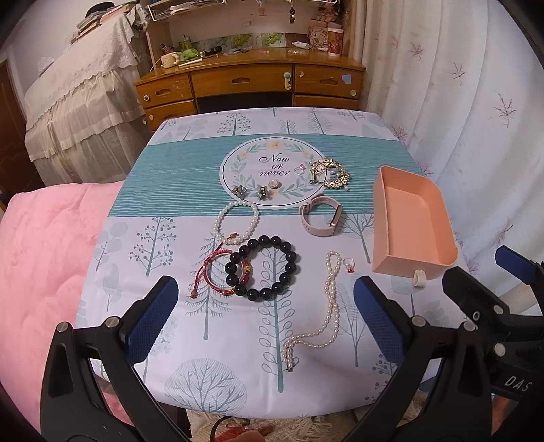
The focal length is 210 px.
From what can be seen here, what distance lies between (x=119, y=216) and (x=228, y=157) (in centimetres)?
24.9

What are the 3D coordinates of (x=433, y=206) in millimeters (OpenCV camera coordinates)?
(303, -12, 290)

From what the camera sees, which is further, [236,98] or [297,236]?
[236,98]

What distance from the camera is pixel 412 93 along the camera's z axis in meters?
0.48

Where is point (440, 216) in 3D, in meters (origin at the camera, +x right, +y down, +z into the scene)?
(0.296, 0.006, 0.265)

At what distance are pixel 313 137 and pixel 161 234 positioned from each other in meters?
0.37

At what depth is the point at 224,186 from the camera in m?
0.36

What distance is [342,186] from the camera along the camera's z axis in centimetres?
34.5

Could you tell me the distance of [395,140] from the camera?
0.44 meters

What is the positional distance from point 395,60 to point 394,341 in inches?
34.83

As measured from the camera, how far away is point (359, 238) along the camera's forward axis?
0.28m

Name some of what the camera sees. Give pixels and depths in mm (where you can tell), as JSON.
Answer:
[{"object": "white pearl bracelet", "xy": [236, 221]}, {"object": "red cord bracelet", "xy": [218, 272]}, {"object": "counter", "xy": [177, 340], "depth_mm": 205}, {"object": "small red-stone ring", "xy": [349, 264]}, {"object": "pearl necklace", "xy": [329, 293]}, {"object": "gold leaf brooch", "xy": [332, 173], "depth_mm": 363}]

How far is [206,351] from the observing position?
199 millimetres

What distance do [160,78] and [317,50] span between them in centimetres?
91.7

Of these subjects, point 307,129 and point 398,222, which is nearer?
point 398,222

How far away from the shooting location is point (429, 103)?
39.6cm

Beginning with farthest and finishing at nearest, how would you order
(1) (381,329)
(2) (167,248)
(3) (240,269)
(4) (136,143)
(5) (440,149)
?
(4) (136,143), (5) (440,149), (2) (167,248), (3) (240,269), (1) (381,329)

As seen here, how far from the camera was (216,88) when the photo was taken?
34.26 inches
